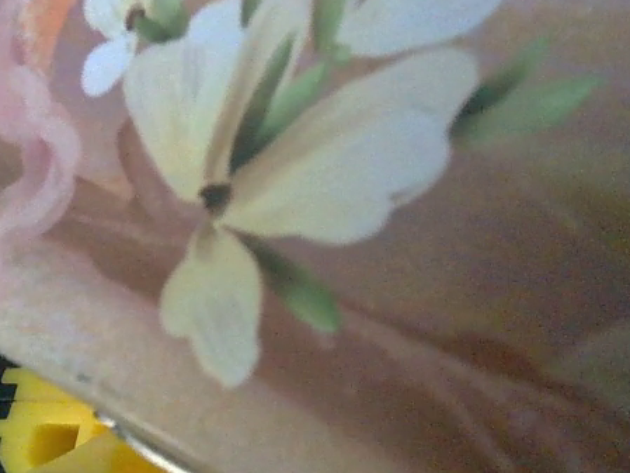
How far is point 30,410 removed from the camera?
11.8 cm

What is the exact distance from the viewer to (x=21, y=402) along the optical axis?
11.9cm

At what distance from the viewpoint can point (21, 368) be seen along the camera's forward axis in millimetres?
122

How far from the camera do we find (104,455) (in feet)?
0.232
